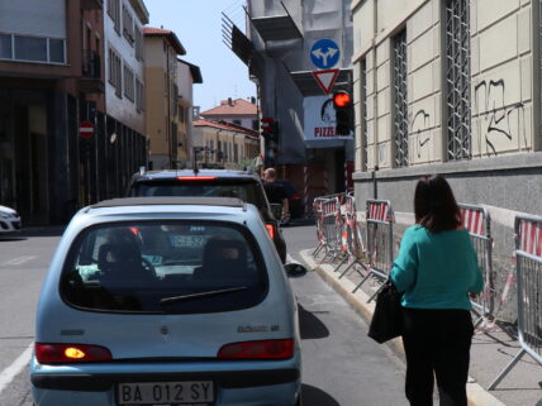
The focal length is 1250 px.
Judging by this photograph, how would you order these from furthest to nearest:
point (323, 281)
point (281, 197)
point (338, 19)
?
point (338, 19) > point (281, 197) > point (323, 281)

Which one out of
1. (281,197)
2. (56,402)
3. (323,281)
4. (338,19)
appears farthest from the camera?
(338,19)

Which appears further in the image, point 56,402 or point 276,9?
point 276,9

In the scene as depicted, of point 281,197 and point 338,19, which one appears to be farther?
point 338,19

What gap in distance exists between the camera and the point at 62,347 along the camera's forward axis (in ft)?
22.6

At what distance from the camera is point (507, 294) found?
381 inches

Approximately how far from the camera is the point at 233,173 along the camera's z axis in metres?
11.5

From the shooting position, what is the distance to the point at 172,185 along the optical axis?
11.3 m

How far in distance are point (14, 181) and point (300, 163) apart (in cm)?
1590

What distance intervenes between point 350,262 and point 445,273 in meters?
12.0

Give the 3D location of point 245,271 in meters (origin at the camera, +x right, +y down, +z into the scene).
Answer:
(-0.14, 0.39, 7.09)

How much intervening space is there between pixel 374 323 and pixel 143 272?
1.32 meters

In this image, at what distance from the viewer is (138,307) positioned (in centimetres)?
694

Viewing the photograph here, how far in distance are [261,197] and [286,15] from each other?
142ft

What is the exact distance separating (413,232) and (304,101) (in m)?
45.4

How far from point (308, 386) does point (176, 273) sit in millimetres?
2828

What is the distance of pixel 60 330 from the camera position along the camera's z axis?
6910 mm

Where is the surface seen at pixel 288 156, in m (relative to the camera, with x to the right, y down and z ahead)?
(0.79, -2.10, 56.68)

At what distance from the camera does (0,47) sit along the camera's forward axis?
41.2 meters

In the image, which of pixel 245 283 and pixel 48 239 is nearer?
pixel 245 283

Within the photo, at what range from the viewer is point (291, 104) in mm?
56194

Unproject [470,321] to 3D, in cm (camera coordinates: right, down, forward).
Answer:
(113, 68, 701)

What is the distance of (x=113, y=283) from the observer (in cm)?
703
